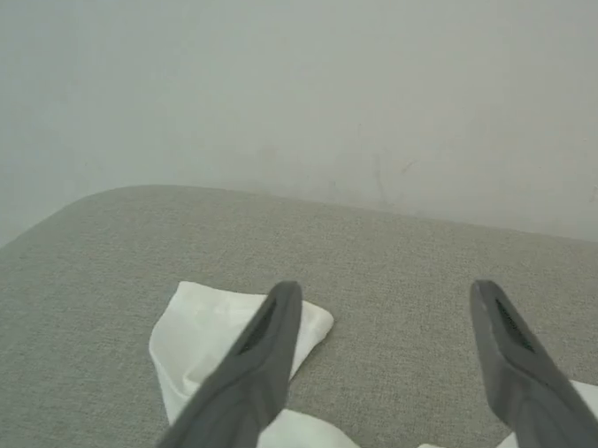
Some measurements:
The z-distance from the camera to the surface at column 591, row 249 is 34.0 centimeters.
The camera is separated from the surface at column 351, row 126 by 51.4 centimeters.
Along the camera's viewing axis, the surface at column 321, row 105 is 51.2 centimeters out.
With the surface at column 236, row 178 set to zero depth, the surface at column 17, row 189 sits at 11.1 centimeters.
Of the surface at column 389, row 368 and the surface at column 111, row 243, the lower depth value goes to the surface at column 389, row 368.
The straight-line distance between the surface at column 591, row 249 and the surface at column 351, row 126 is 29.5 centimeters.
